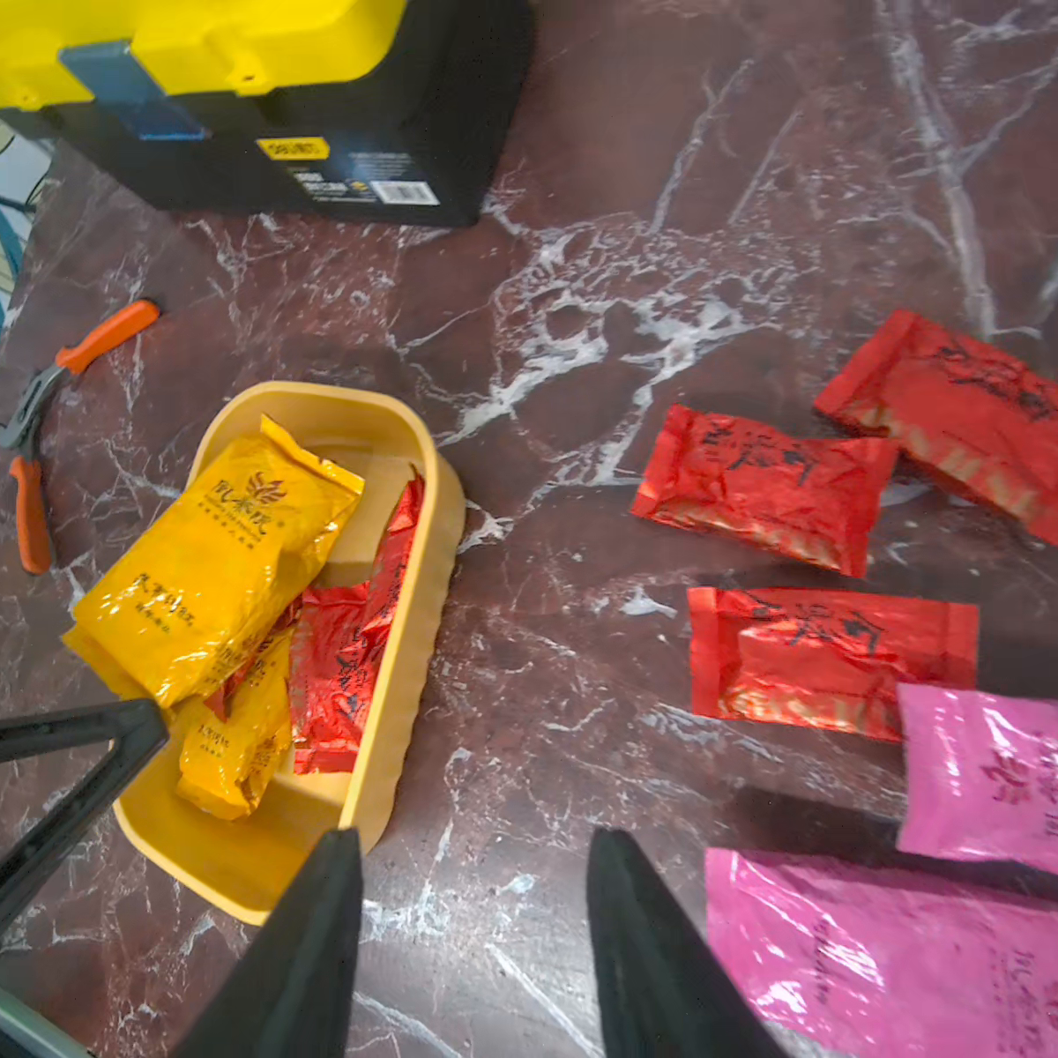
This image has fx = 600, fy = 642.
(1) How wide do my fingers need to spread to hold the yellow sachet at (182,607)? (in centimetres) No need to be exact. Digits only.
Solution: 6
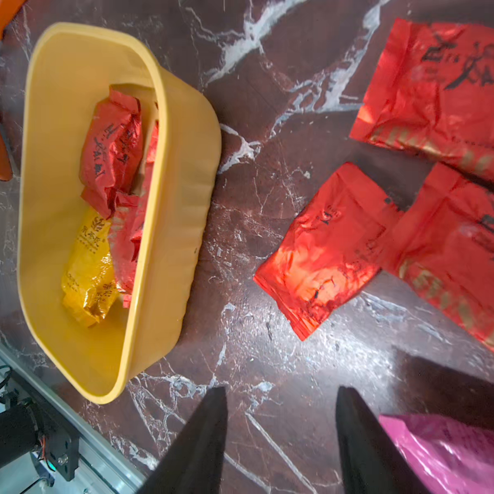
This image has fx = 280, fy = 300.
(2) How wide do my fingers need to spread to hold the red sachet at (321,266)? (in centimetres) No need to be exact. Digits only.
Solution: 5
